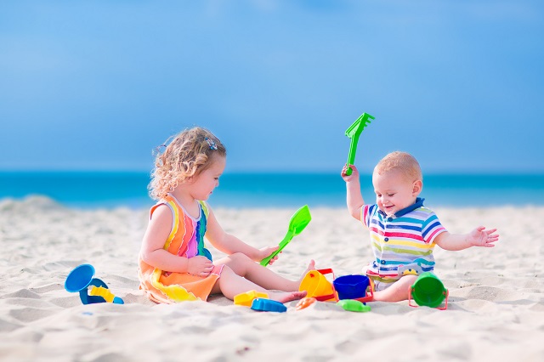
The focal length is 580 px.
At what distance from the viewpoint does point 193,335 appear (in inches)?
96.8

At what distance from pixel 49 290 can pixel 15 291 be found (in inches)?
11.8

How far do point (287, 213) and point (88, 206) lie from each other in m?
7.96

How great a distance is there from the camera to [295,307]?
122 inches

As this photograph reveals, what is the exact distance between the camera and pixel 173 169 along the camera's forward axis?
346cm

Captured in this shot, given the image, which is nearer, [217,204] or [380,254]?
[380,254]

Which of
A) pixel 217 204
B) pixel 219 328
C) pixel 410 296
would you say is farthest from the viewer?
pixel 217 204

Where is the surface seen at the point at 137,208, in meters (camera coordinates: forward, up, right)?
(15.43, -0.74, -3.60)

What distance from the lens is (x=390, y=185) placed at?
3.35m

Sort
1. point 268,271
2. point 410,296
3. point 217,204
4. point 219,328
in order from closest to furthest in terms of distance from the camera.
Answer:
1. point 219,328
2. point 410,296
3. point 268,271
4. point 217,204

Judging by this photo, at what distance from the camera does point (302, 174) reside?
209 feet

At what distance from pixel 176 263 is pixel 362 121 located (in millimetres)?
1450

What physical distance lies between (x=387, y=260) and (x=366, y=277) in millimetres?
204

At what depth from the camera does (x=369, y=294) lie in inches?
131

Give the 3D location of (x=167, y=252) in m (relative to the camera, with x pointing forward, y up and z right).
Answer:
(3.31, -0.41, -0.60)

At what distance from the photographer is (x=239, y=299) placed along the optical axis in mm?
3146

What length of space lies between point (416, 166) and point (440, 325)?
1.05 meters

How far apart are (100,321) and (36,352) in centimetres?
40

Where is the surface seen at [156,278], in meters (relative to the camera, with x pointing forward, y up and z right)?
(3.34, -0.56, -0.67)

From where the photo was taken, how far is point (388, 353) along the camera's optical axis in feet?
7.40

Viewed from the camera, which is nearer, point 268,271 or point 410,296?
point 410,296

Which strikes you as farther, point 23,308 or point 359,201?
point 359,201

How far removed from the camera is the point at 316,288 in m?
3.32
